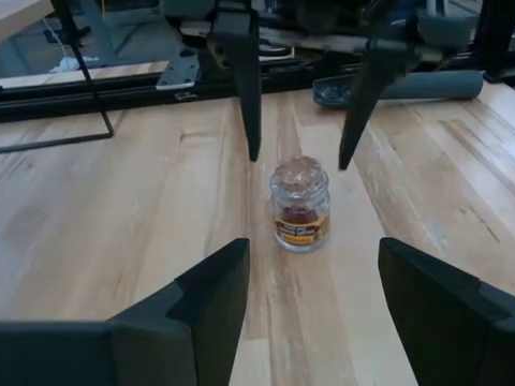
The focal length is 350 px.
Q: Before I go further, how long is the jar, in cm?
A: 6.8 cm.
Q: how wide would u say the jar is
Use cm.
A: 3.8 cm.
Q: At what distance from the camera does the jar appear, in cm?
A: 22.5 cm.
